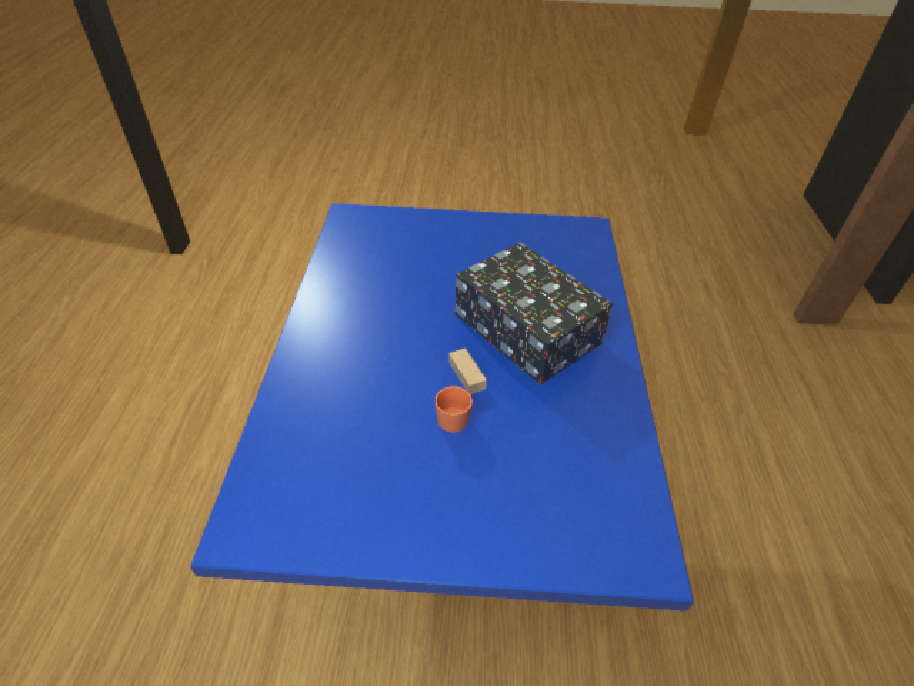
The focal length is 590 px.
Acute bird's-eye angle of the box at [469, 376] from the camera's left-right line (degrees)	65 degrees
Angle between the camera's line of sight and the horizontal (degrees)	45 degrees
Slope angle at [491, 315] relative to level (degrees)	90 degrees
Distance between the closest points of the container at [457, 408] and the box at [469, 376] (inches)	1.1 inches
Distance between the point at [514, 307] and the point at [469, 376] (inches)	4.8 inches
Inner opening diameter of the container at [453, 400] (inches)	1.9 inches
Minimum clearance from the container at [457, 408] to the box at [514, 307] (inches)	4.7 inches
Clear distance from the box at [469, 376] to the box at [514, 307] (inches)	2.0 inches
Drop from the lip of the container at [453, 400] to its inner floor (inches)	1.6 inches
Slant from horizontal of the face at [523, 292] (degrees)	0 degrees
